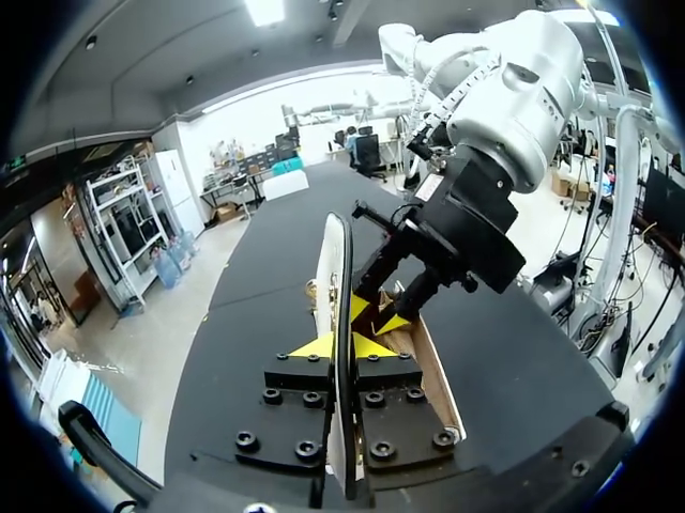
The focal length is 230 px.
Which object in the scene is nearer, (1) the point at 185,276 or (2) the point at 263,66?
(1) the point at 185,276

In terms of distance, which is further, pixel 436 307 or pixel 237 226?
pixel 237 226

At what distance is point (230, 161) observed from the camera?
4.704 meters

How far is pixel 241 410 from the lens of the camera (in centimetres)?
26.5

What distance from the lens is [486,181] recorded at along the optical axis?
13.4 centimetres

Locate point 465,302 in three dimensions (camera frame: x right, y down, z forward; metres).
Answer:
(0.223, 0.089, 0.363)

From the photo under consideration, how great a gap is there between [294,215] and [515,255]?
0.982m

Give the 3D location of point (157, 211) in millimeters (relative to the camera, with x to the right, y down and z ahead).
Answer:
(-3463, -813, 3158)

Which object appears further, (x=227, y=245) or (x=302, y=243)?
(x=227, y=245)

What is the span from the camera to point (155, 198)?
121.39 inches

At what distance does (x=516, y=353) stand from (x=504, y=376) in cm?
4.7

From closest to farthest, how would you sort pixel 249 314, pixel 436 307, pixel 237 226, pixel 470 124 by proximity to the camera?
1. pixel 470 124
2. pixel 436 307
3. pixel 249 314
4. pixel 237 226

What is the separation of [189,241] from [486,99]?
13.196 ft

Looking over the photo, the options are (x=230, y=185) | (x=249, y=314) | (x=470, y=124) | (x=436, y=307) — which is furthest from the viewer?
(x=230, y=185)

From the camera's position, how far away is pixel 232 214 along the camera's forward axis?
15.834 feet

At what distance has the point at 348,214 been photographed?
2.832 feet

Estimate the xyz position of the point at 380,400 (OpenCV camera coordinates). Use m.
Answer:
(0.013, 0.050, 0.065)

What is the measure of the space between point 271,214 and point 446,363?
106.8 cm

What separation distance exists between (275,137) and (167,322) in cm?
429.2

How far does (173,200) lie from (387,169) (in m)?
4.734

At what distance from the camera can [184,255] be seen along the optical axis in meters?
2.893

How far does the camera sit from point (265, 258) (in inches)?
27.50

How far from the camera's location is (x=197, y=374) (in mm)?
333
